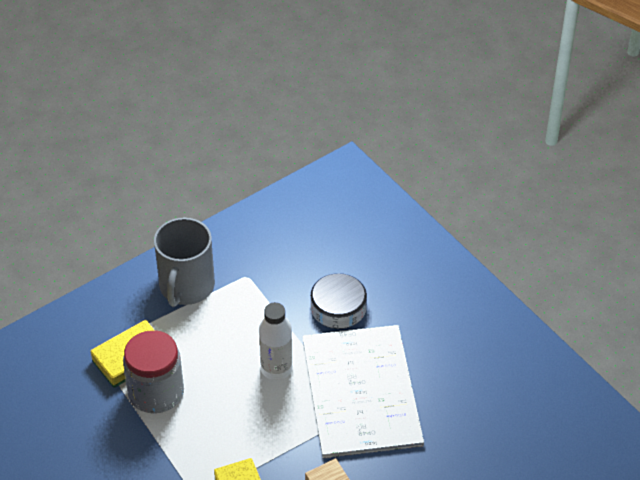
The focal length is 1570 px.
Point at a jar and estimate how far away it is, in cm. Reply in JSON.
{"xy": [153, 371], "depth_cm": 216.7}
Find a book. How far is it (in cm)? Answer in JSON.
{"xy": [362, 392], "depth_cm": 225.5}
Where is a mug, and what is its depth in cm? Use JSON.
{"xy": [184, 273], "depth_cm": 231.7}
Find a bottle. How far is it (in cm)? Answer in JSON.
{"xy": [275, 343], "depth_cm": 221.4}
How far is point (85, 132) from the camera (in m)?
3.636
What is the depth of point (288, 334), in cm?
221.6
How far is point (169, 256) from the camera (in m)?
2.397
